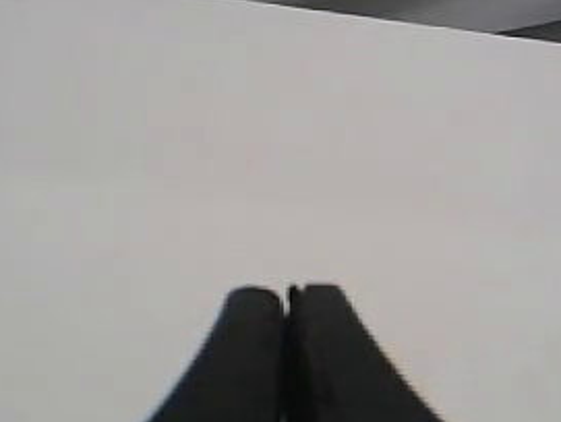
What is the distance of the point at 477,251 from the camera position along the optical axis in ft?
1.613

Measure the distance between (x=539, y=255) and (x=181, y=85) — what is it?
0.249 m

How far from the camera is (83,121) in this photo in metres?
0.584

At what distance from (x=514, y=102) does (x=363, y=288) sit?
0.219 m

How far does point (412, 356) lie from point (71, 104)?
10.92 inches

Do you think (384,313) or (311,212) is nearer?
(384,313)

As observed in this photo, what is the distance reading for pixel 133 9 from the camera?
72.5 centimetres

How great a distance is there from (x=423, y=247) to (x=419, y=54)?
0.224m

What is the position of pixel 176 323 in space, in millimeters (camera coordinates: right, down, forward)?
(-44, 48, 439)

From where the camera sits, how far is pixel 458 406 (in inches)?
15.83

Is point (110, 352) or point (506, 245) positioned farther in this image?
point (506, 245)

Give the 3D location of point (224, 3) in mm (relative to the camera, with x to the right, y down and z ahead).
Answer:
(-41, -154, 745)

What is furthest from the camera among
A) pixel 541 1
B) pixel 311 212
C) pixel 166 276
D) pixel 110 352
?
pixel 541 1

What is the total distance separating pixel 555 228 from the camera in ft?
1.671

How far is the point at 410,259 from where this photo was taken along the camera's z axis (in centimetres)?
48.3

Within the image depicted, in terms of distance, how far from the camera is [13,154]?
0.550 meters

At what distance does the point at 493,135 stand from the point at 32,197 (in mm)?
262

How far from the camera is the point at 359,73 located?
653 mm

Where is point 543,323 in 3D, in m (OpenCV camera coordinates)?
(0.113, 0.048, 0.446)

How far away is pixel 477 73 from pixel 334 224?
206mm

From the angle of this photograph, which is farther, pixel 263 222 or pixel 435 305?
pixel 263 222

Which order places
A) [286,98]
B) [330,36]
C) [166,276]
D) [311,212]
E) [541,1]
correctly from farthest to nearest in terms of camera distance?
[541,1]
[330,36]
[286,98]
[311,212]
[166,276]

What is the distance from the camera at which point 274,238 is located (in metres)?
0.494
